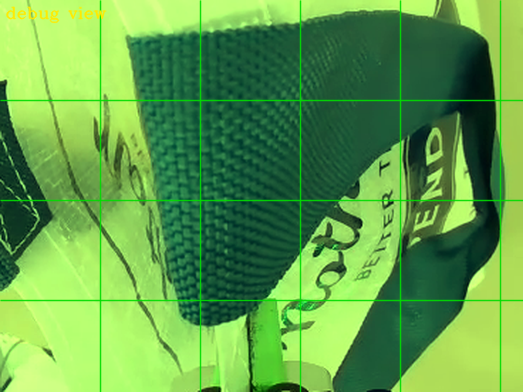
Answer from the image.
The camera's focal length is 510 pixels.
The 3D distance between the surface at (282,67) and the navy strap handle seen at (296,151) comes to 1.5 cm.
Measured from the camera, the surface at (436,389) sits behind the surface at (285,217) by 34.2 cm.
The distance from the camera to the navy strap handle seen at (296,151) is 8.6 cm.
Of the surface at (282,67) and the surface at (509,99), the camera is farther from the surface at (509,99).
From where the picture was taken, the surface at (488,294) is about 38.0 cm away.
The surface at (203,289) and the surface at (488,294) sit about 35.5 cm from each other.
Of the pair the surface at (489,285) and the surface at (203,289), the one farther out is the surface at (489,285).
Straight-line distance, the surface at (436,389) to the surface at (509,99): 26.7 cm.
